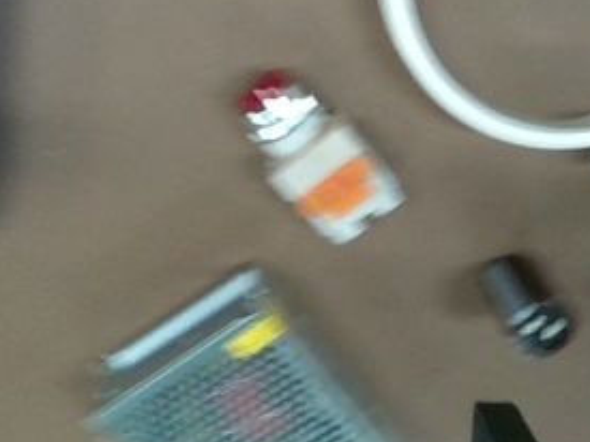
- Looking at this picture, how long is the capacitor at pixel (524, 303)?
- The actual length of the capacitor at pixel (524, 303) is close to 2.0 inches.
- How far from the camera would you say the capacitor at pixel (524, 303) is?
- The capacitor at pixel (524, 303) lies at roughly 14.5 inches from the camera.
